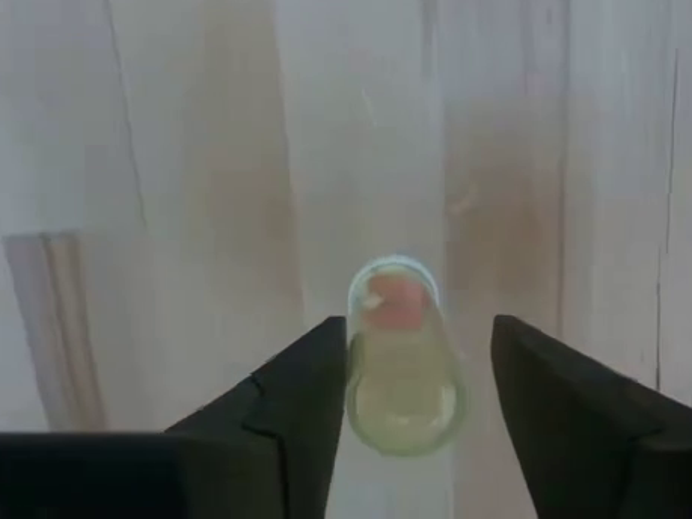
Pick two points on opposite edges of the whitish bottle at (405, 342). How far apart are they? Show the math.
Actual size ≈ 5.5 cm
Endpoints: (405, 257), (405, 456)
Apparent size = 456 - 257 = 199 px
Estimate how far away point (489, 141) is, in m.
0.14
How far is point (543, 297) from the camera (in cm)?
14.8
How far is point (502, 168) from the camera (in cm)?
14.0
